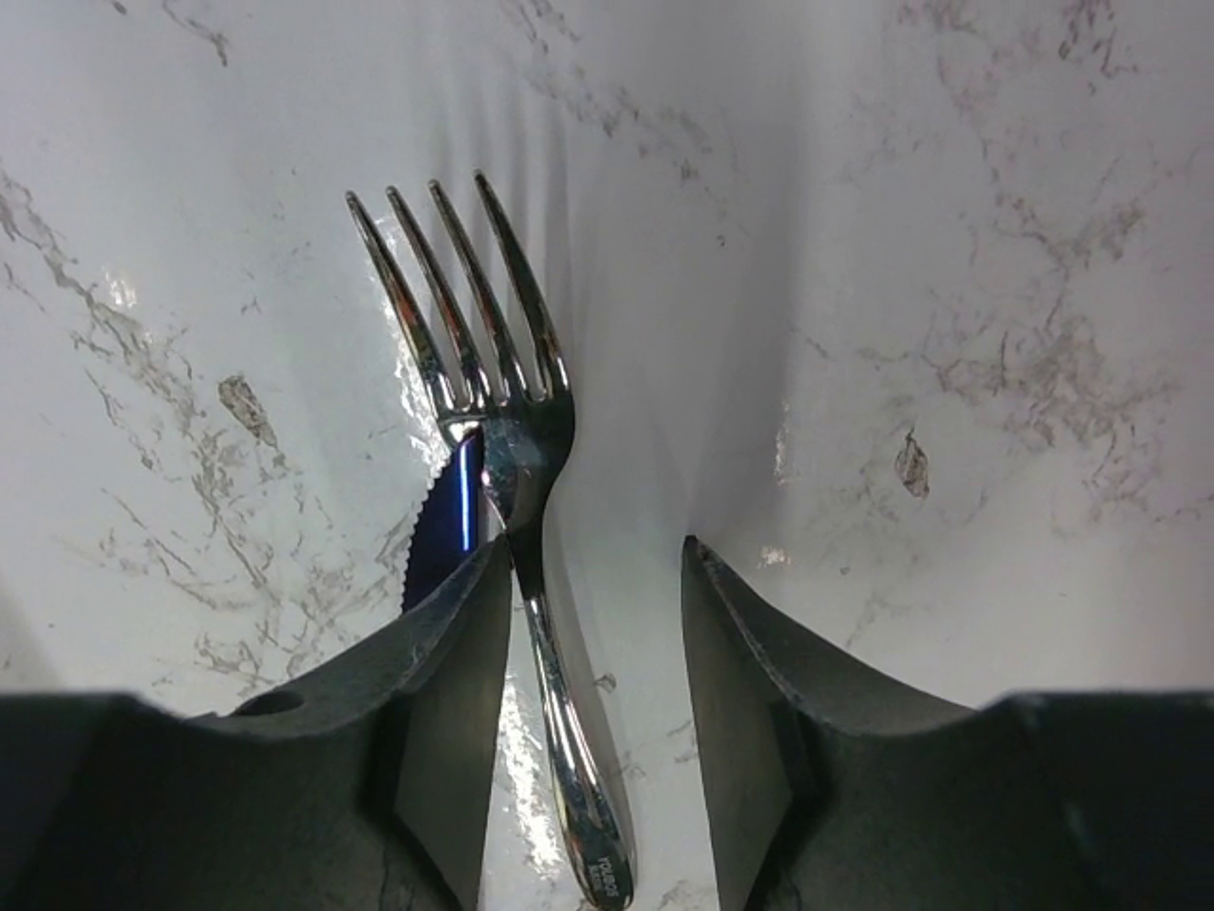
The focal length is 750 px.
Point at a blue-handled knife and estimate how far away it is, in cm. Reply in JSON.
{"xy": [441, 534], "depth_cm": 15.0}
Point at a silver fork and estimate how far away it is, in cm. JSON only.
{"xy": [530, 441], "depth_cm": 14.1}
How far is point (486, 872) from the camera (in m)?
0.202
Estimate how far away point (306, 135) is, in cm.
12.1
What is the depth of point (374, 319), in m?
0.134
